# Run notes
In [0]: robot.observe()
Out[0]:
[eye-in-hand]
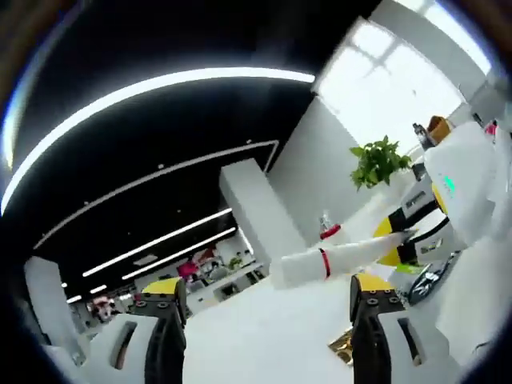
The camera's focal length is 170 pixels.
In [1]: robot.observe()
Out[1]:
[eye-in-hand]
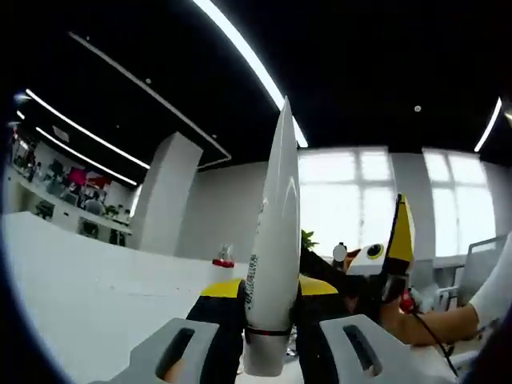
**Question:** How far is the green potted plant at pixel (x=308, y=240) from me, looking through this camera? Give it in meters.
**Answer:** 1.00

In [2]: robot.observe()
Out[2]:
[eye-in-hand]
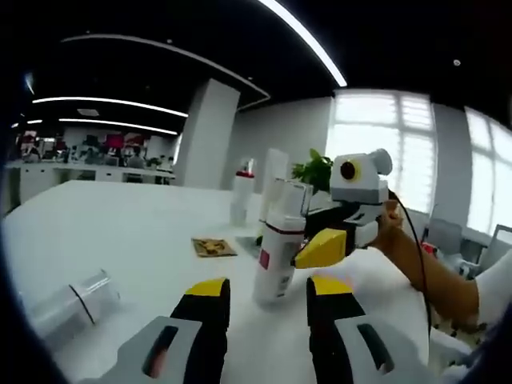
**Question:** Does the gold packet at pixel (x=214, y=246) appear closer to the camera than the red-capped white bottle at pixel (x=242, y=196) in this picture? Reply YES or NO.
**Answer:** YES

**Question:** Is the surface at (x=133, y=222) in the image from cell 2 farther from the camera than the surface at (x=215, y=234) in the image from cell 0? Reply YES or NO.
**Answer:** NO

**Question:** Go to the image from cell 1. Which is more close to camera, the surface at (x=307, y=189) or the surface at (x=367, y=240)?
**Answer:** surface at (x=367, y=240)

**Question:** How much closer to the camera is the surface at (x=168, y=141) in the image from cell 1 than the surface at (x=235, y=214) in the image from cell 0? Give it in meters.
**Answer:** 0.74

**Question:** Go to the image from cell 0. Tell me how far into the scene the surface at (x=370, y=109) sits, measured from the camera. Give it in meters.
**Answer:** 1.74

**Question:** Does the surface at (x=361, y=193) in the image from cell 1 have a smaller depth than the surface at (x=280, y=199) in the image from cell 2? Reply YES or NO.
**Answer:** NO

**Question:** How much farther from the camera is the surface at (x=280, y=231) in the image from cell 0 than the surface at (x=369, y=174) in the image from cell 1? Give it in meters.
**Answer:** 0.66

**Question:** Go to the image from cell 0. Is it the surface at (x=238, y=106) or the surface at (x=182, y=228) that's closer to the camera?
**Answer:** surface at (x=238, y=106)

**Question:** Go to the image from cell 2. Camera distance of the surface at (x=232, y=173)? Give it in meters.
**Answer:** 3.98

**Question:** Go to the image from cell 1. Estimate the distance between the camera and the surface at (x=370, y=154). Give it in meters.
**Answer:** 2.33

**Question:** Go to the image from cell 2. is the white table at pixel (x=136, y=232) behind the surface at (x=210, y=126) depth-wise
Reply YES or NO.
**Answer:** NO

